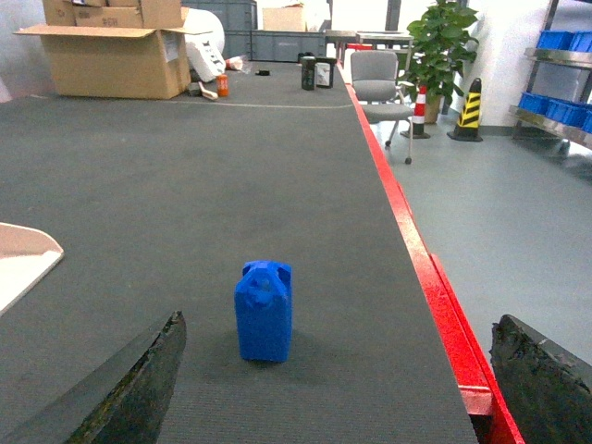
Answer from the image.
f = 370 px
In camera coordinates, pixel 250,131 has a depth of 1091mm.
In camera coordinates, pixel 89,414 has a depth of 64mm.
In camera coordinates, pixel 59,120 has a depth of 1132mm.
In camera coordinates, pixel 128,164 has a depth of 833mm.
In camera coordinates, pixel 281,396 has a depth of 320mm.
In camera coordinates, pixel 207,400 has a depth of 316mm.
